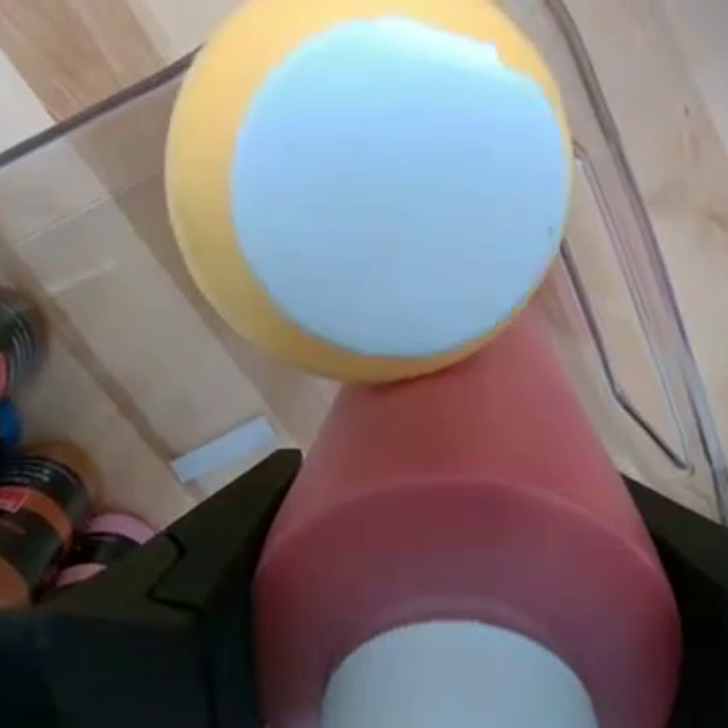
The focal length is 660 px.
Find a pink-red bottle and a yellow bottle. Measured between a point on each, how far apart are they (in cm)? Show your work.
Pink-red bottle: at (458, 557), depth ≈ 6.5 cm
Yellow bottle: at (371, 187), depth ≈ 7.0 cm
Gap in the image plane ≈ 3.9 cm
Depth gap = 7.0 - 6.5 = 0.5 cm
Straight-line distance = sqrt(gap in the image plane^2 + depth gap^2) = sqrt(3.9^2 + 0.5^2) = 3.9 cm
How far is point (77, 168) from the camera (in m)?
0.20
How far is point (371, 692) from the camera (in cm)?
6.1
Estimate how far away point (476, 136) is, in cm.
7.0
